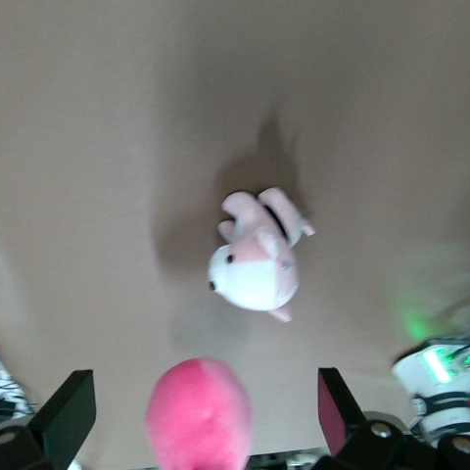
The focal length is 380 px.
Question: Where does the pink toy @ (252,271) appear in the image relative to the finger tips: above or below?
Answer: Above.

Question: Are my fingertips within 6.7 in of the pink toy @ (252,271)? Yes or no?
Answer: No.

